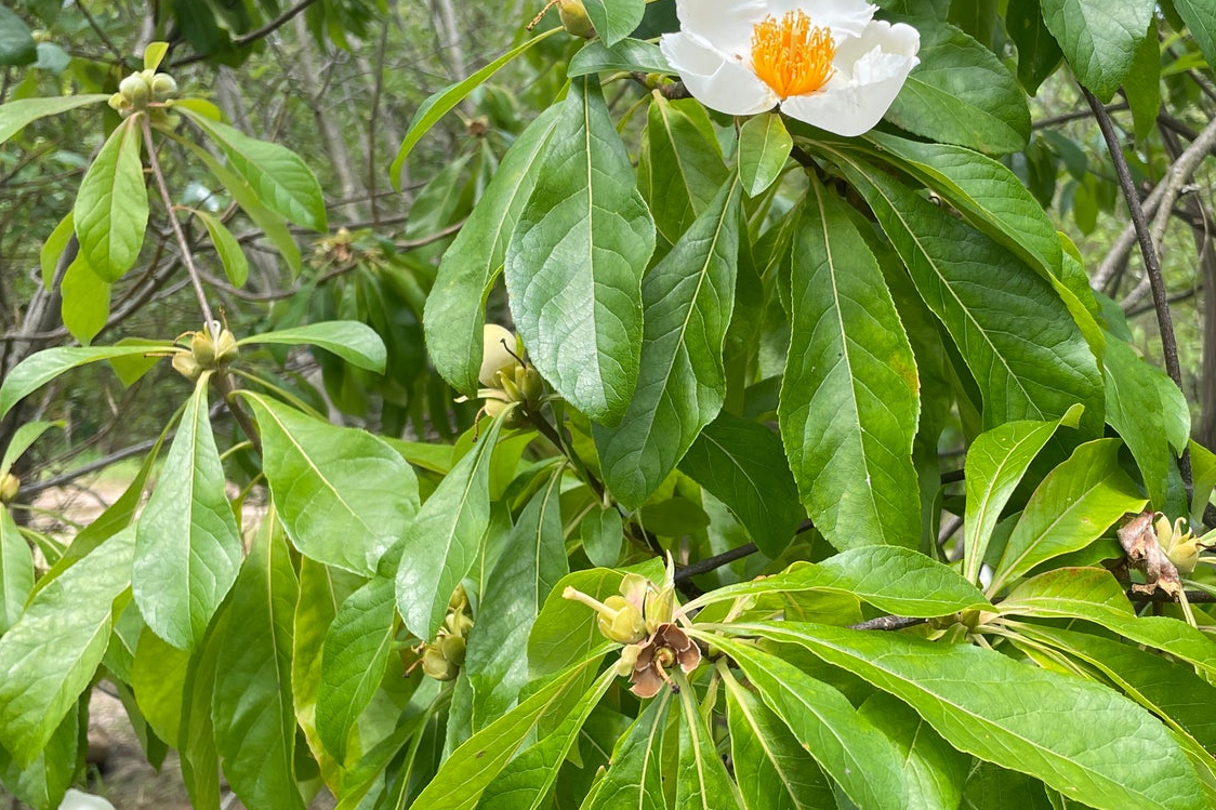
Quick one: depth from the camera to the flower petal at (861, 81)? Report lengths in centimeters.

57.4 centimeters

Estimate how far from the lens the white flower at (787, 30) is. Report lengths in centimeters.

59.3 centimeters

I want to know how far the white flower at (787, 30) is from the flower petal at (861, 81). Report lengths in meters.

0.036 meters

